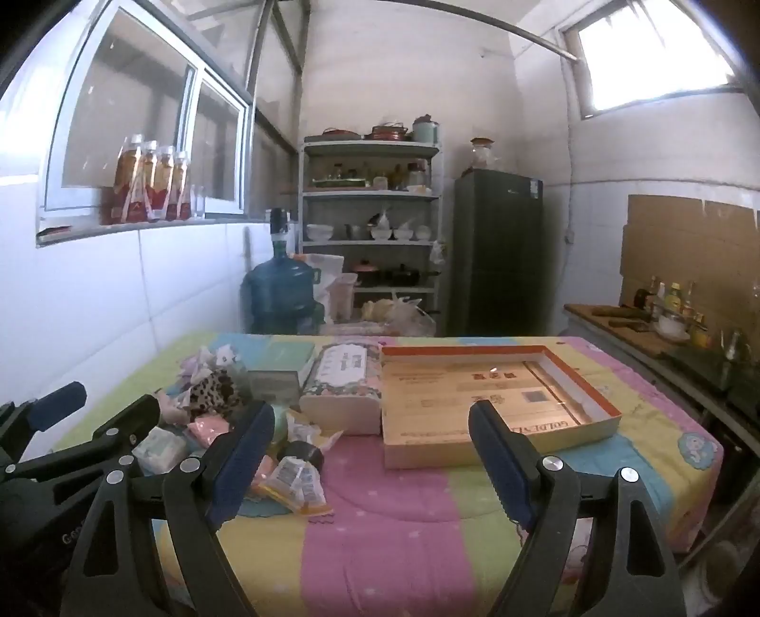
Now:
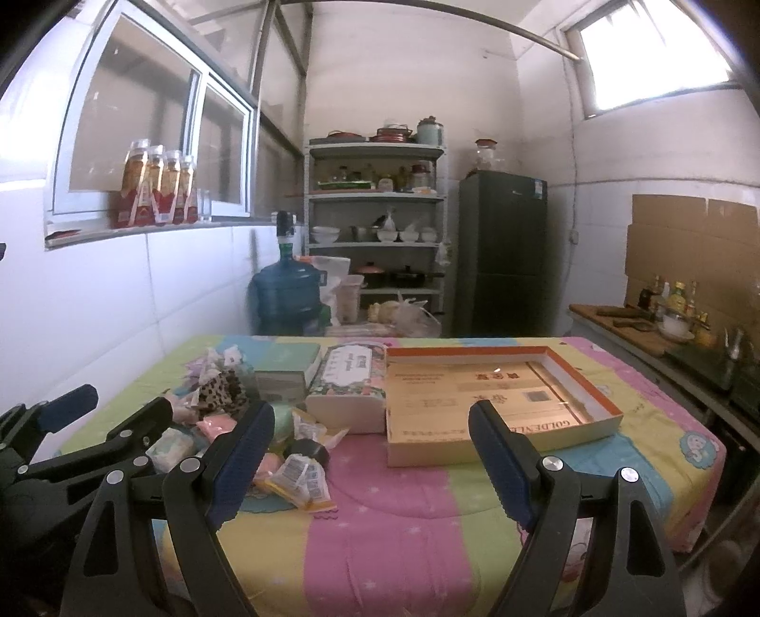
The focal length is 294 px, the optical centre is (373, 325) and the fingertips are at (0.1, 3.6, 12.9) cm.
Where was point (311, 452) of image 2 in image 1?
[305, 455]
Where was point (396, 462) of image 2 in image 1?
[394, 464]
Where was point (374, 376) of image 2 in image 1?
[370, 376]
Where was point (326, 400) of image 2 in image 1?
[320, 401]
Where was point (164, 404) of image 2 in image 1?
[151, 402]
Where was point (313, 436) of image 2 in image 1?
[308, 438]
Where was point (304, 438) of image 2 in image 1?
[299, 440]
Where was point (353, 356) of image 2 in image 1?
[348, 356]
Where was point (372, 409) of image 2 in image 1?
[368, 410]
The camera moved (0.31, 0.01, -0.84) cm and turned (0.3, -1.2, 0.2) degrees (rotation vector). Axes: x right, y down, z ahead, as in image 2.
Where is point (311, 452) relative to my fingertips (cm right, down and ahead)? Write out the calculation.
Match in image 1: (305, 455)
Lens distortion: small
With the camera's turn undone = (305, 455) rotated by (-0.3, 1.2, -0.2) degrees = (312, 456)
Disparity in y = 456 - 452 = 4 px, too small to triangulate
Depth ~ 24.5 cm
Right of the camera ~ -5.7 cm
Down from the camera ~ 11.6 cm
Offset = (right, down, depth) - fingertips = (-5.7, 11.6, 24.5) - (0.1, 3.6, 12.9) = (-5.8, 8.0, 11.6) cm
If I closed now, would that point be between the fingertips? no
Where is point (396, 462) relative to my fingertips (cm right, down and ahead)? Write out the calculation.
Match in image 1: (394, 464)
Lens distortion: small
With the camera's turn undone = (394, 464) rotated by (-0.3, 1.2, -0.2) degrees = (401, 466)
Disparity in x = 401 - 396 = 5 px, too small to triangulate
Depth ~ 26.4 cm
Right of the camera ~ 2.2 cm
Down from the camera ~ 13.4 cm
Offset = (right, down, depth) - fingertips = (2.2, 13.4, 26.4) - (0.1, 3.6, 12.9) = (2.1, 9.8, 13.5) cm
If I closed now, would that point be between the fingertips? no
